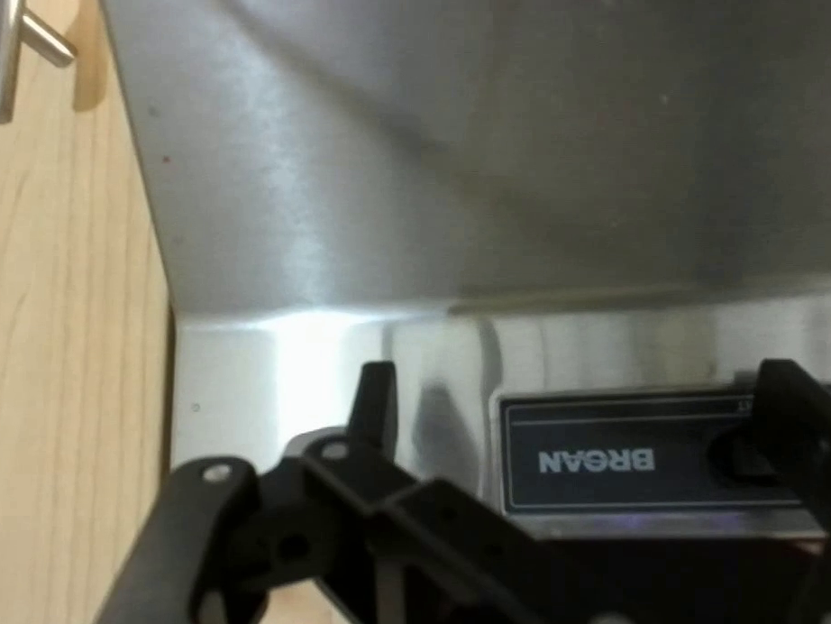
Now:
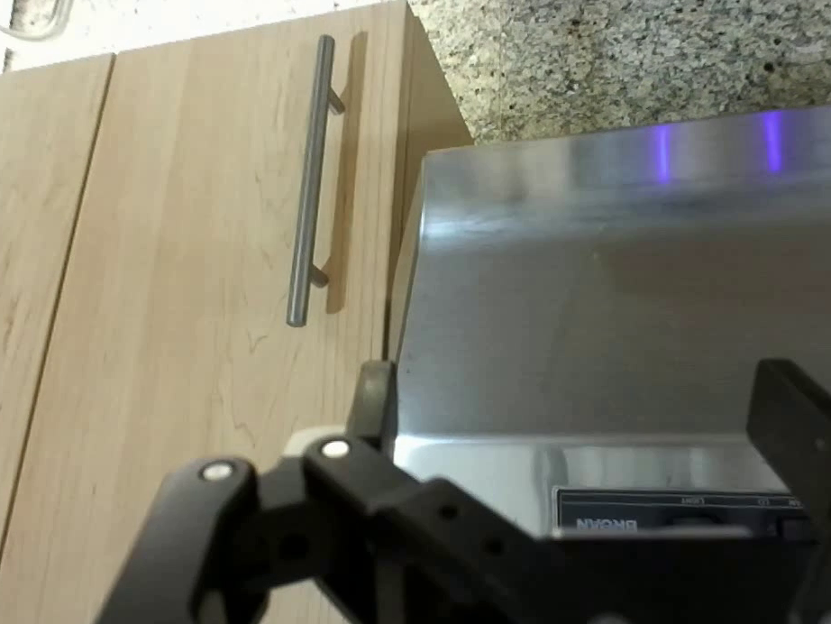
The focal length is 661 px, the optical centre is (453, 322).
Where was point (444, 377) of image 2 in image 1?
[246, 167]
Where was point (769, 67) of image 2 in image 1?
out of view
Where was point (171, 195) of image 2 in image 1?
out of view
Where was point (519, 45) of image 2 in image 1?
out of view
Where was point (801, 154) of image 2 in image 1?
out of view
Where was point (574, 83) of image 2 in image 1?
out of view
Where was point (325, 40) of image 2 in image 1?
out of view
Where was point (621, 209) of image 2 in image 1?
out of view
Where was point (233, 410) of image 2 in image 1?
out of view
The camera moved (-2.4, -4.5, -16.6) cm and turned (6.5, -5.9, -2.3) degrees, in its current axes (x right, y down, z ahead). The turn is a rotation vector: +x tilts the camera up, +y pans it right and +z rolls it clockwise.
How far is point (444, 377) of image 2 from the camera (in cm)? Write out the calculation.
Same point in image 1: (246, 167)
Lens distortion: small
With the camera's turn undone = (246, 167) rotated by (-6.5, 5.9, 2.3) degrees = (327, 241)
Shift in y = 241 - 377 = -136 px
Pixels from centre = 241 - 322 = -81 px
Depth = (focal length · move down - pixels from centre · move ahead) / shift = (661 · (-4.5) - (-81) · (-16.6)) / (-136) = (-2974.5 - 1344.6) / (-136) = -4319.1 / (-136) = 31.8 cm
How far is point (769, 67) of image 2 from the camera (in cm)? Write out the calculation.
Same point in image 1: out of view, so can't triangulate
Depth by eye ≈ 73.4 cm
